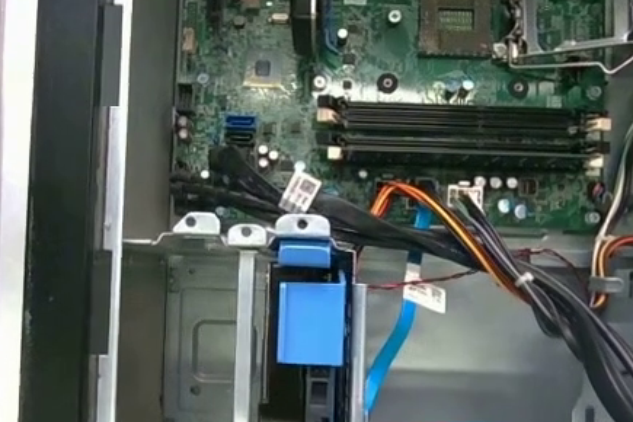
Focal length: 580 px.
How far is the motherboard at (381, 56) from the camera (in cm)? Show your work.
Physical size: about 23.3 cm
Edges: (180, 48), (601, 65)
Size in pixels = sqrt((601 - 180)^2 + (65 - 48)^2) = 421 px
Distance = focal length * physical size / size in pixels = 580 * 23.3 / 421 = 32.1 cm
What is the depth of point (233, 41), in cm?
32.9
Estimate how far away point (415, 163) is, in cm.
32.0
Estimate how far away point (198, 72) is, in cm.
32.8
